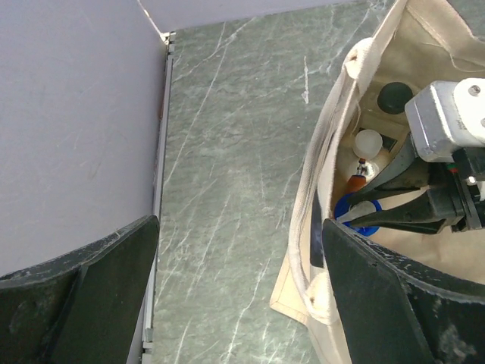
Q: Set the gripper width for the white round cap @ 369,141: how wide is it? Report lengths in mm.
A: approx. 30 mm
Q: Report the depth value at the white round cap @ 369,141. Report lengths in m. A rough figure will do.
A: approx. 0.34 m
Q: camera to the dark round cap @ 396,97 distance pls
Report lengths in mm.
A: approx. 336 mm
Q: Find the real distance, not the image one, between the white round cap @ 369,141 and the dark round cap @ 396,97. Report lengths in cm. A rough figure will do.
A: approx. 6 cm
